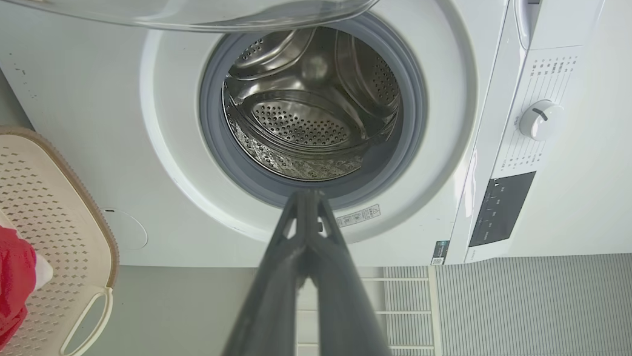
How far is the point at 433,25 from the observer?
0.376 meters

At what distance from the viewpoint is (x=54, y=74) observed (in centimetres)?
41.7

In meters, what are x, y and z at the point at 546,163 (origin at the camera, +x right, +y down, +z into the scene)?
(0.384, -0.024, 0.491)

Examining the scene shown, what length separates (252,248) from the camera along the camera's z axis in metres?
0.588

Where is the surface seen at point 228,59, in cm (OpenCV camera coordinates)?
(-12.2, -16.4, 41.0)

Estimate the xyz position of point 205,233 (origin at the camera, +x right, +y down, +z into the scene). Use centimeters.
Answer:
(-21.6, 10.8, 57.5)

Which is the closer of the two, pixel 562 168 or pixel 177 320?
pixel 562 168

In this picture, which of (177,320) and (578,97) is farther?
(177,320)

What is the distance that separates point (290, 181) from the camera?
22.29 inches

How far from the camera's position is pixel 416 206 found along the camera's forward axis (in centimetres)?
52.2

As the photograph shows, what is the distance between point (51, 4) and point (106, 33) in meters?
0.076

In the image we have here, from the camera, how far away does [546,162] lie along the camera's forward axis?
19.07 inches

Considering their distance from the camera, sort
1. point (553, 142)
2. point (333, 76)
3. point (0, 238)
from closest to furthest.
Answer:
point (0, 238), point (553, 142), point (333, 76)

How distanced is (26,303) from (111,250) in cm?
14.4

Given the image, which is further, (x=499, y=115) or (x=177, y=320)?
(x=177, y=320)

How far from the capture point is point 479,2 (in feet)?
1.133

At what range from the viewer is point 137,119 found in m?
0.449

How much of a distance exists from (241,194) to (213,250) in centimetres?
14.8

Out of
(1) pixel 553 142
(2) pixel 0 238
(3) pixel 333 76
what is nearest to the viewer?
(2) pixel 0 238

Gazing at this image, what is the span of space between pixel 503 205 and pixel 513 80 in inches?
8.91

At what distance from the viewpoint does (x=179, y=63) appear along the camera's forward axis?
0.419 meters

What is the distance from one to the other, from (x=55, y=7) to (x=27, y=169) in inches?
8.68

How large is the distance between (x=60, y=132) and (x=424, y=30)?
1.887ft
